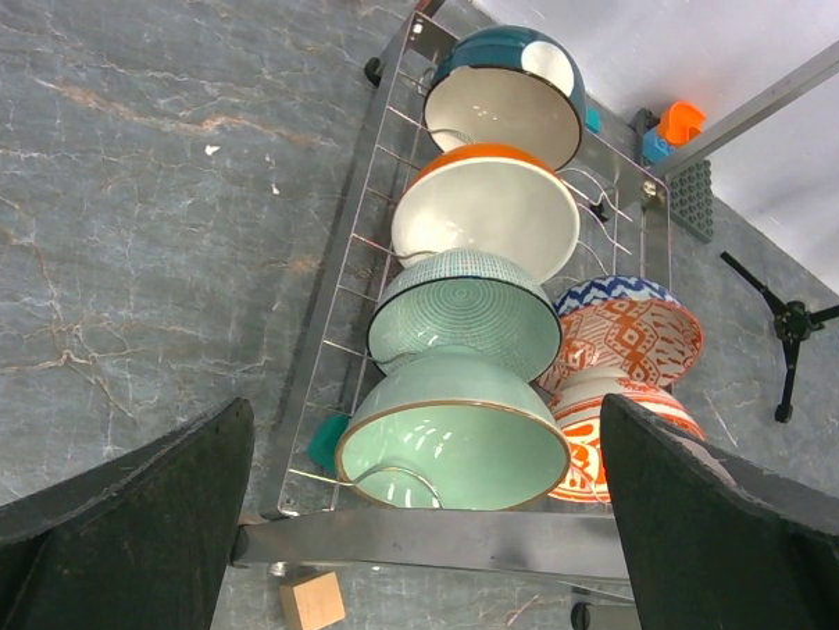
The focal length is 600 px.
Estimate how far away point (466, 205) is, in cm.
36.9
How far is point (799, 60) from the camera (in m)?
0.627
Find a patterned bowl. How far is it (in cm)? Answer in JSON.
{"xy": [464, 299], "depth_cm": 32.1}
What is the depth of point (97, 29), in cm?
37.7
